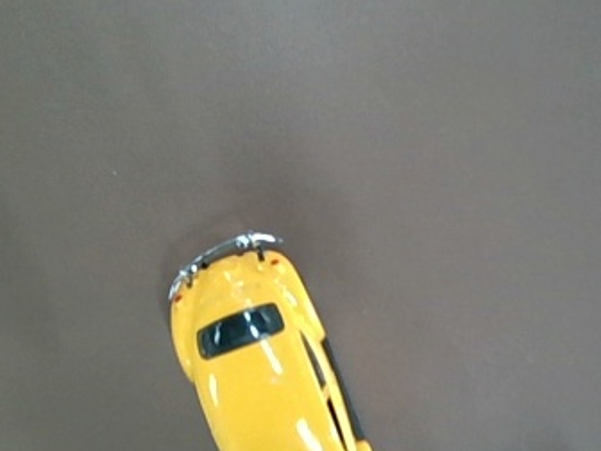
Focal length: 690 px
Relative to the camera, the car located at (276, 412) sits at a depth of 20.7 cm.
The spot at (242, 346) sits 20.8 cm from the camera.
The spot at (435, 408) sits 23.8 cm from the camera.
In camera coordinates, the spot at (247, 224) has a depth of 23.5 cm.
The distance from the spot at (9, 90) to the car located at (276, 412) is 13.4 cm.
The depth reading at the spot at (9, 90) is 23.1 cm.
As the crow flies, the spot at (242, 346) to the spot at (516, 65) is 13.0 cm.
